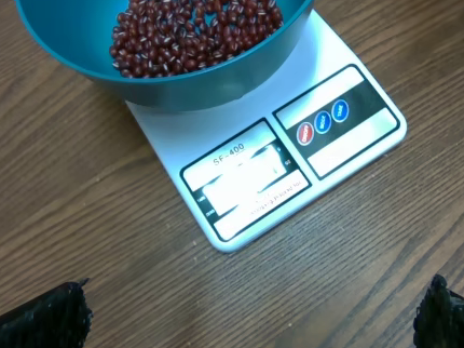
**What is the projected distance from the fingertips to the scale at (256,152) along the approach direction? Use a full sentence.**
The approach depth from the fingertips to the scale is about 0.144 m.

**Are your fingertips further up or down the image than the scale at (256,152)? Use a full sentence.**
The fingertips are further down in the image.

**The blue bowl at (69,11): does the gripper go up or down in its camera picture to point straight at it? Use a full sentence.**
In the gripper's camera frame, the direction toward the blue bowl is up.

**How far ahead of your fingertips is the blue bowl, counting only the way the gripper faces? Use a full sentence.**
The blue bowl lies ahead of the gripper tips, along the gripper axis, by 0.164 m.

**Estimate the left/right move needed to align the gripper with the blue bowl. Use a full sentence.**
The horizontal offset in the image from the tool tip to the blue bowl is 0.115 m left.

